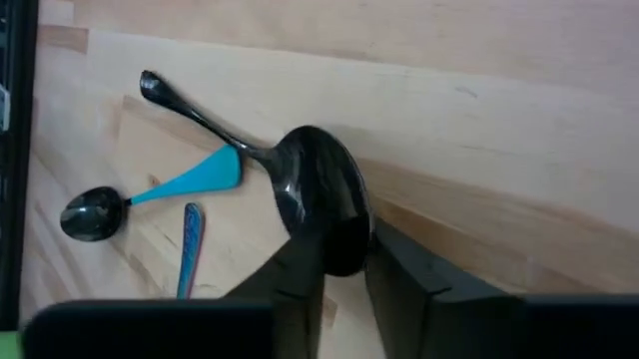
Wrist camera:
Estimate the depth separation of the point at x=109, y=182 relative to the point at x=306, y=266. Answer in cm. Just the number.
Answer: 19.6
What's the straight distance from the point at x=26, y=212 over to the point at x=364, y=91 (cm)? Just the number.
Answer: 56.8
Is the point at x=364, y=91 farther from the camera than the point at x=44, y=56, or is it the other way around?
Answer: point at x=44, y=56
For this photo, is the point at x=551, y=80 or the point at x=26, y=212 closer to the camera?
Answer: point at x=551, y=80
